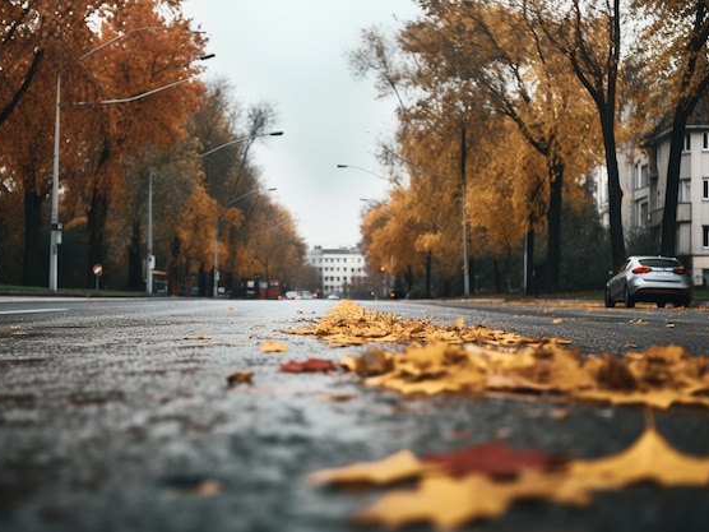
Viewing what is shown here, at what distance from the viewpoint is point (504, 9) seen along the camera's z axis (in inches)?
1083

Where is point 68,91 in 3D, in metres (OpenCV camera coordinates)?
(-10.43, -6.36, 30.20)

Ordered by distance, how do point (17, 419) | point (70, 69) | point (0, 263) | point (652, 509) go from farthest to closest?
point (0, 263) > point (70, 69) > point (17, 419) > point (652, 509)

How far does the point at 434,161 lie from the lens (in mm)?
40696

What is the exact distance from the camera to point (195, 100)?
35.9m

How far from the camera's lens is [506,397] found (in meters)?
2.61

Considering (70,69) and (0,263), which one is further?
(0,263)

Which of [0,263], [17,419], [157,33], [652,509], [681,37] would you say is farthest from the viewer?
[0,263]

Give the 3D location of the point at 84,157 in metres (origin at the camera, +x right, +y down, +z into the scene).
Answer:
(-11.84, -4.76, 36.43)

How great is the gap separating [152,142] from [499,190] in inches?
600

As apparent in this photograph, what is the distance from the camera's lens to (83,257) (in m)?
56.7

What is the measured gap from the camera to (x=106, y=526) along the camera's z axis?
1184mm

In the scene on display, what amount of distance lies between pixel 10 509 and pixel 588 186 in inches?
2825

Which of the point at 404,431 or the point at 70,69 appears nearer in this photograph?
the point at 404,431

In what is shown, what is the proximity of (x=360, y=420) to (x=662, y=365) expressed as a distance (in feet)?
4.77

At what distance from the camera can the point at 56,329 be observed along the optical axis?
291 inches

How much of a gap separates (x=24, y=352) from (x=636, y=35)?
22825 mm

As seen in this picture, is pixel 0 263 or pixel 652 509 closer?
pixel 652 509

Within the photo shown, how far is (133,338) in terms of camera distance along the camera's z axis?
6056 mm

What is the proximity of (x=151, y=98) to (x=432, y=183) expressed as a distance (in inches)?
592

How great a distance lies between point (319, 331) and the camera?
6356mm

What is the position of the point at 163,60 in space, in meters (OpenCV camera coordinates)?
(-8.01, -8.62, 34.90)

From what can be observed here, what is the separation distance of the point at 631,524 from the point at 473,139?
38.8 meters
